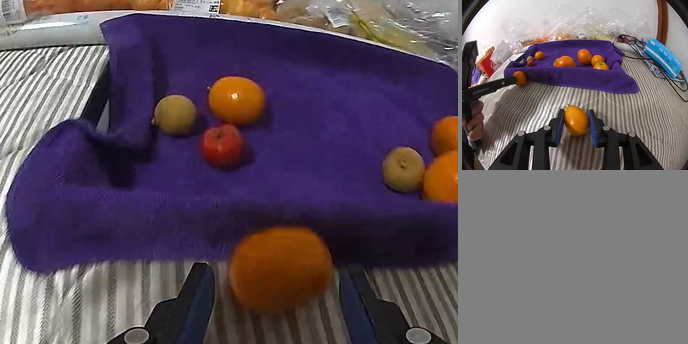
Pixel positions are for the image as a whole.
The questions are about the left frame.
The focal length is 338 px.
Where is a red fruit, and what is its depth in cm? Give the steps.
Location: (223, 146)
Edge pixels: (213, 126), (233, 168)
Size in the image = √((233 - 213)² + (168 - 126)²) = 47 px
Real size ≈ 2.5 cm
Distance = focal length × real size / size in the image = 338 × 2.5 / 47 = 18.0 cm
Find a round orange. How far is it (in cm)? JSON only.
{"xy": [280, 269], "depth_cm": 11.9}
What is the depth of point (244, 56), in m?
0.28
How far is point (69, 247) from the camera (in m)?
0.13
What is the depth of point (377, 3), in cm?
34.7
